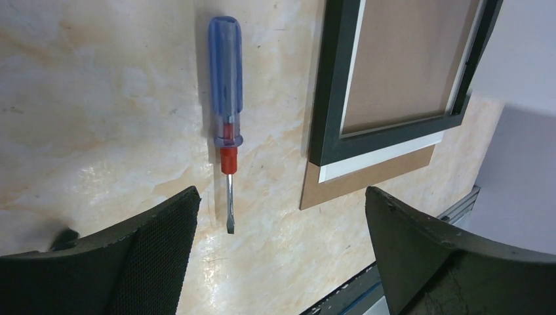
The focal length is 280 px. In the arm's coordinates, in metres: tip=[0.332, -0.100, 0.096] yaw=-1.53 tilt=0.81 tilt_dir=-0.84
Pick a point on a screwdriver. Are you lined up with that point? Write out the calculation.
Screwdriver: pixel (225, 32)
Going straight down, the gripper lands at: (219, 154)
Error right in the picture ≈ 0.006 m
Error up in the picture ≈ 0.079 m
Picture right, in the arm's axes = (cos(yaw), sin(yaw)) = (cos(-1.53), sin(-1.53)) = (0.041, -0.999)
Picture up, in the arm's axes = (-sin(yaw), cos(yaw)) = (0.999, 0.041)
Move = error right × picture right + error up × picture up = 0.006 × (0.041, -0.999) + 0.079 × (0.999, 0.041) = (0.079, -0.003) m
Target = tip + move = (0.332, -0.100) + (0.079, -0.003) = (0.411, -0.103) m
Length of the move = √(0.079² + (-0.003)²) = 0.079 m
Lined up (within 0.02 m)? 0.079 ≥ 0.02, so no
